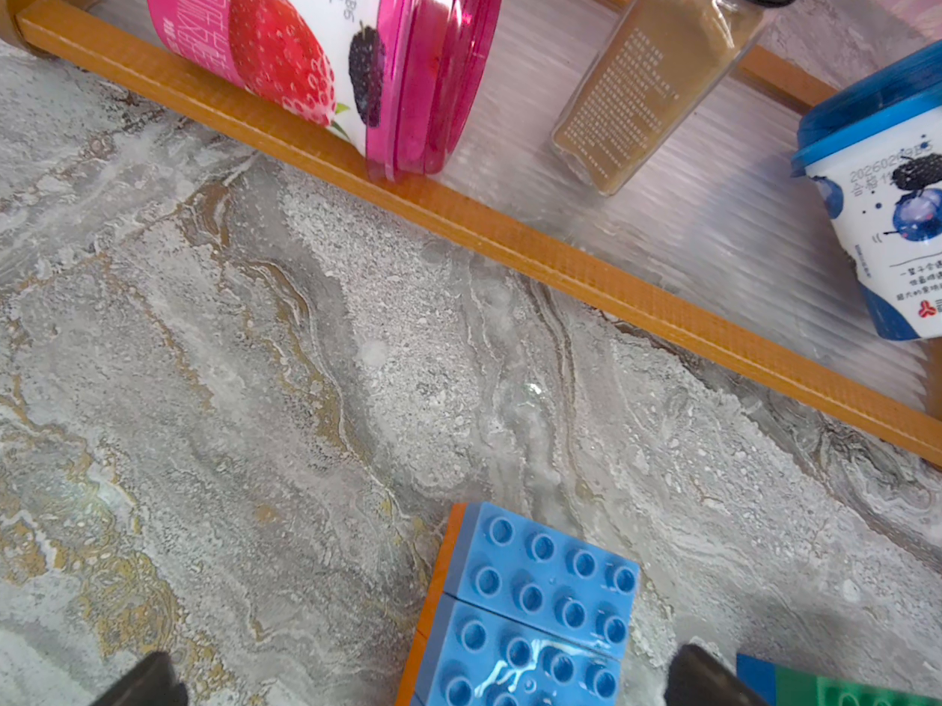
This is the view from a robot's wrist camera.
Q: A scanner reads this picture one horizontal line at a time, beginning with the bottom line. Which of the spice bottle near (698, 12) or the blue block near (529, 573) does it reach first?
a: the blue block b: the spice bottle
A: a
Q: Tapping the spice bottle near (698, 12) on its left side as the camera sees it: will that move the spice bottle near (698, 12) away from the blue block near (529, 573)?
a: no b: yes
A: b
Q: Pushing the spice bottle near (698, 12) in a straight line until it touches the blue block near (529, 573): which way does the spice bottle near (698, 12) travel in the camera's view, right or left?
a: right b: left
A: b
